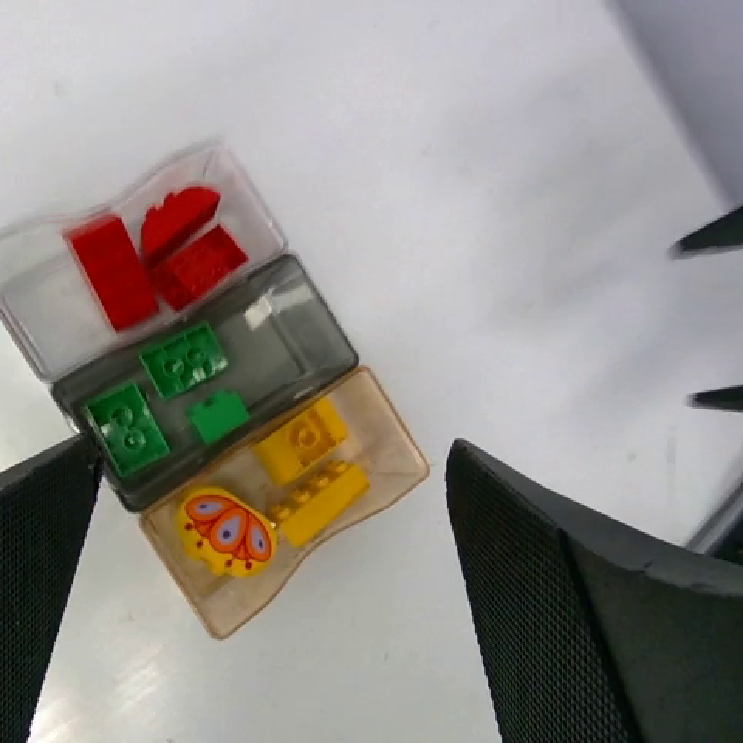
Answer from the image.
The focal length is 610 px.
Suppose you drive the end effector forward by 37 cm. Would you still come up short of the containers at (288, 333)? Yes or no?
No.
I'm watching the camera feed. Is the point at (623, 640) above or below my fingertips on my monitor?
Below.
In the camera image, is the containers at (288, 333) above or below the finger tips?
Above.
